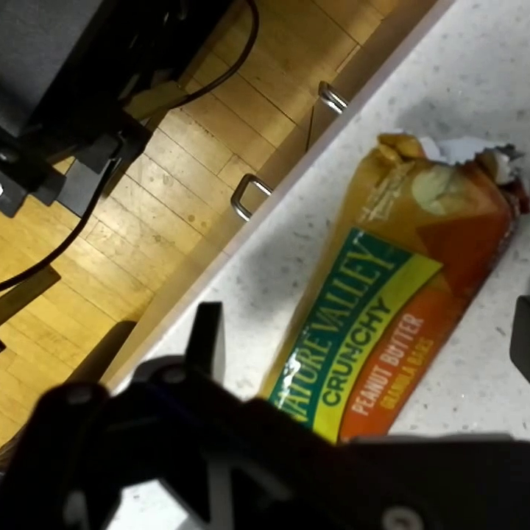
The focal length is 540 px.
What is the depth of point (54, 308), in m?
1.21
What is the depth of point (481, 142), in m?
0.13
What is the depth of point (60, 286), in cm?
118.6
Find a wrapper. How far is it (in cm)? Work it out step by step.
Pixel: (437, 199)
Edges: (331, 237), (459, 319)
Apparent size = √((459 - 331)² + (319 - 237)²) = 152 px
Actual size ≈ 4.0 cm
Depth = focal length · actual size / apparent size = 540 · 4.0 / 152 = 14.2 cm
